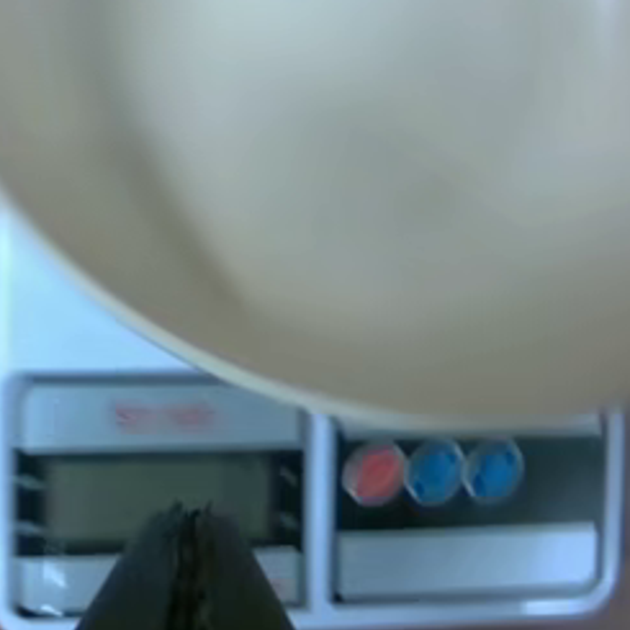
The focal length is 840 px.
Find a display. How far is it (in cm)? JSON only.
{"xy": [109, 492], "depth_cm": 18.9}
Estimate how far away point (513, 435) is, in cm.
19.9
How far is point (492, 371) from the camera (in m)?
0.133
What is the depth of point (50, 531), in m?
0.188
